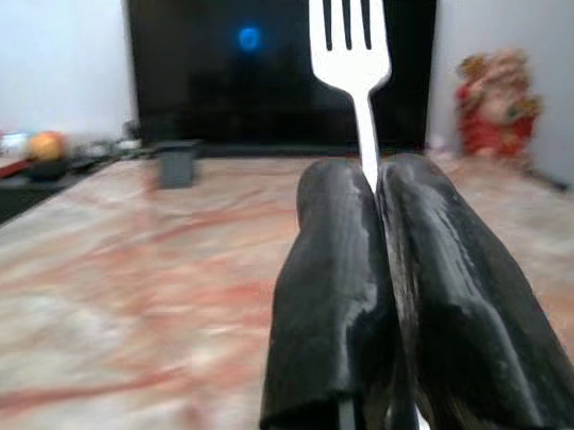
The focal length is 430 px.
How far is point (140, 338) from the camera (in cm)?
34.2
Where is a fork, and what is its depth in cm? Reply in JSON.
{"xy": [357, 70], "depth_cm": 12.6}
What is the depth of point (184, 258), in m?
0.485
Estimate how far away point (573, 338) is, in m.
0.349
